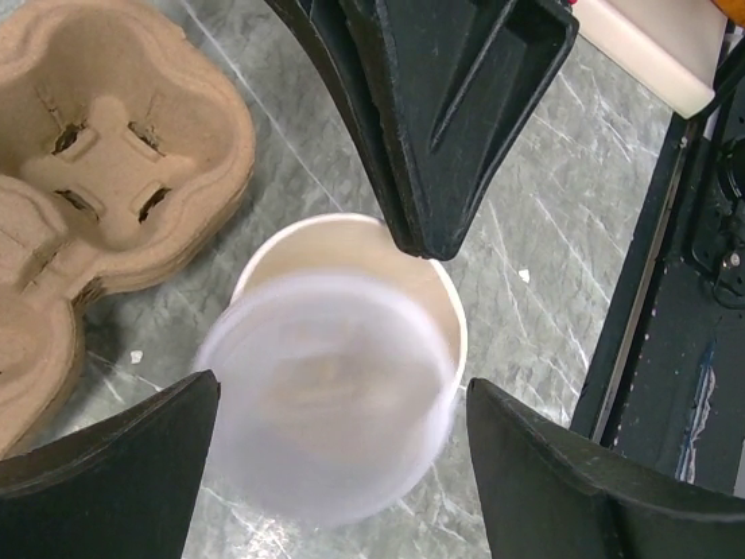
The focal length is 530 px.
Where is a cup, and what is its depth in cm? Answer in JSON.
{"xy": [447, 303], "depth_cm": 20.1}
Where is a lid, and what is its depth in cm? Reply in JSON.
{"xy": [324, 403], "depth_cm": 18.3}
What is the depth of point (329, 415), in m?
0.184
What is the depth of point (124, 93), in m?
0.243
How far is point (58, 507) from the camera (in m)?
0.074
